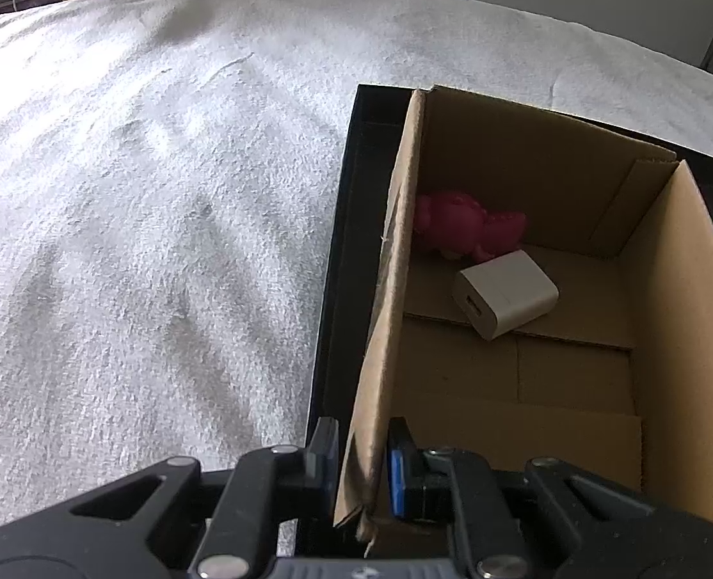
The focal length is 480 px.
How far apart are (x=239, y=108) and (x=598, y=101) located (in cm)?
38.8

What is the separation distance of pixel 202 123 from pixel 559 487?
397 mm

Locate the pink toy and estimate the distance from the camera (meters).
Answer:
(466, 226), 0.251 meters

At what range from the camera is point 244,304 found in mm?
271

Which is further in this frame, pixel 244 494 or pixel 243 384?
pixel 243 384

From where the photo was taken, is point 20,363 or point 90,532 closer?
point 90,532

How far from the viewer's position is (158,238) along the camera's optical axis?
299mm

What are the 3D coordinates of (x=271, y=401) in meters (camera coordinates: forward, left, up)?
(0.240, 0.044, -0.058)

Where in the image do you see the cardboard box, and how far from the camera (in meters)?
(690, 348), 0.188 meters

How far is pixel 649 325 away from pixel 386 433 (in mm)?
190

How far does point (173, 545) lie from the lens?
0.230ft

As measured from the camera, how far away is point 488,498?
0.078 m

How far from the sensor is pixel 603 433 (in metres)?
0.217

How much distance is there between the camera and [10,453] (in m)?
0.213

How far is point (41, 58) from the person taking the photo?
19.76 inches

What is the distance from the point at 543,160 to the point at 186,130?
29.2 centimetres

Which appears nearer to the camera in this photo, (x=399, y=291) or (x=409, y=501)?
(x=409, y=501)

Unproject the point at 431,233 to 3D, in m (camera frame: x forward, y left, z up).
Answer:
(0.260, -0.041, 0.031)

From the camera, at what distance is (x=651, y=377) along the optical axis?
0.223m
